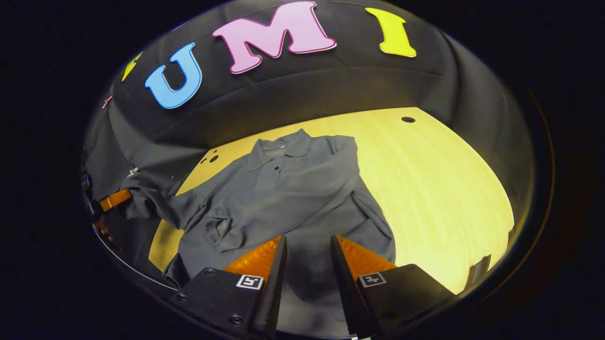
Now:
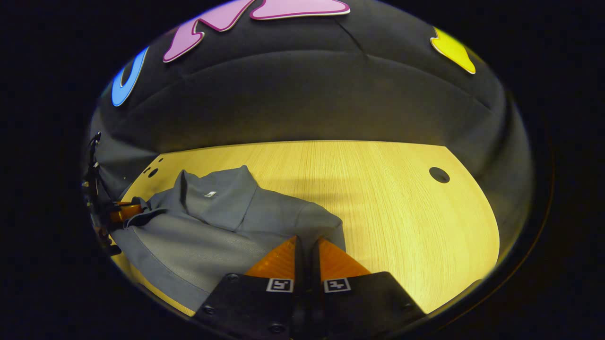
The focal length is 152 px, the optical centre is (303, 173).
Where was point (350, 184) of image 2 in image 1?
[356, 128]
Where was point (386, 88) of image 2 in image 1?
[362, 82]
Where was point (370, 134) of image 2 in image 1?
[362, 108]
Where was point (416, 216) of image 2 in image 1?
[391, 134]
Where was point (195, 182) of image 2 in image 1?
[268, 144]
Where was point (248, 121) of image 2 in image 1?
[294, 109]
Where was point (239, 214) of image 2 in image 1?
[310, 145]
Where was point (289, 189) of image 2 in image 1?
[329, 135]
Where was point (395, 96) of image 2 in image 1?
[368, 85]
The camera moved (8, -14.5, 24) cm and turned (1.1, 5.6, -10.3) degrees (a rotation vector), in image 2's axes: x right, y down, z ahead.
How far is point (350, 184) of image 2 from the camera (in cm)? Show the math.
Match in image 1: (356, 128)
Lens distortion: too large to triangulate
Depth by eye: about 22.3 cm
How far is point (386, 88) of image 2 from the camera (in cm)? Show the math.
Match in image 1: (362, 82)
Lens distortion: too large to triangulate
Depth by eye: about 19.4 cm
